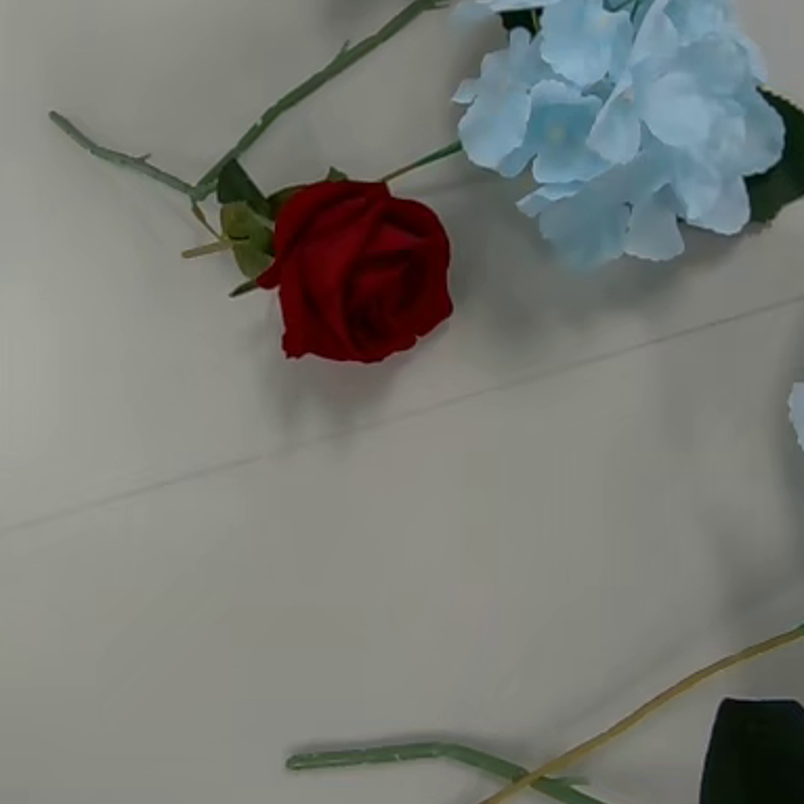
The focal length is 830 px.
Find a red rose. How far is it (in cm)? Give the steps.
Pixel: (364, 271)
Edges: (265, 271), (446, 271)
Apparent span = 446 − 265 = 181 px
True span ≈ 7.6 cm
Depth = focal length × true span ÷ apparent span = 830 × 7.6 ÷ 181 = 34.9 cm
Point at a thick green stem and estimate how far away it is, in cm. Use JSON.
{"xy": [488, 763], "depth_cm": 29.7}
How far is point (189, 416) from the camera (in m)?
0.40
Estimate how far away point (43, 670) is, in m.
0.38
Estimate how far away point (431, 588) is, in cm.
33.0
